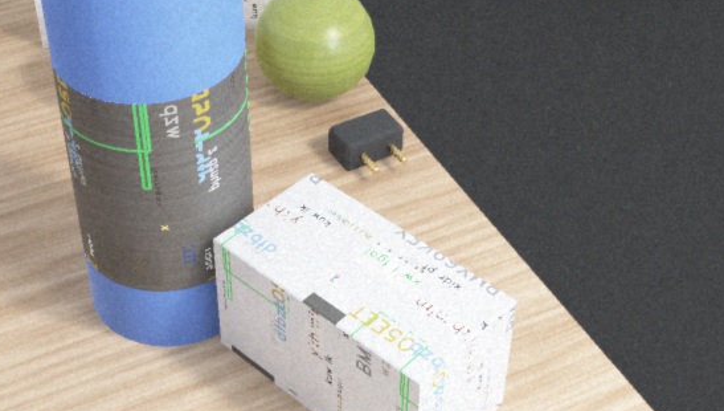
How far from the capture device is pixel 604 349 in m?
1.576

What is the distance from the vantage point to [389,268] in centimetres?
57.9

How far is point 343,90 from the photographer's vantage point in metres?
0.773

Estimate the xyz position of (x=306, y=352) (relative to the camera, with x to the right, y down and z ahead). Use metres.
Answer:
(-0.026, 0.068, 0.584)

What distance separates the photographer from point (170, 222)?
1.912 feet

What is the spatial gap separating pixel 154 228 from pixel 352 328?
0.353ft

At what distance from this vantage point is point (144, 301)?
2.028ft

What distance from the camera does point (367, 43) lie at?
2.509ft

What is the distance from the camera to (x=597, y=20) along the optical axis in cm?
212.7

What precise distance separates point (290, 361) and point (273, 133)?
0.684ft

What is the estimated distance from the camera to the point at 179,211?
0.580 metres

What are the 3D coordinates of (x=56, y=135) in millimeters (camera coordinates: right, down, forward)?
(-187, -43, 764)

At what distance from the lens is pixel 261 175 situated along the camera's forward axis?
739 millimetres

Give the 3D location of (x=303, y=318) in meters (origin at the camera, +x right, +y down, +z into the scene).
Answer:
(-0.026, 0.051, 0.570)

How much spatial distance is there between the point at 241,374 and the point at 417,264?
0.369 ft
